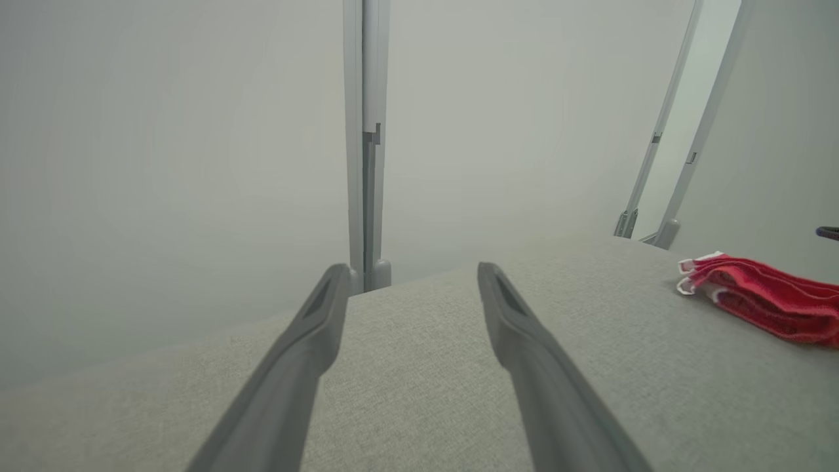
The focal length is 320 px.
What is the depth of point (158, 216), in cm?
41.1
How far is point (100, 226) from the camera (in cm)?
38.0
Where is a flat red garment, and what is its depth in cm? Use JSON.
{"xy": [766, 297], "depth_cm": 28.8}
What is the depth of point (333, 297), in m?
0.085
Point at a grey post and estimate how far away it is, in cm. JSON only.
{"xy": [368, 144], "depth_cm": 55.0}
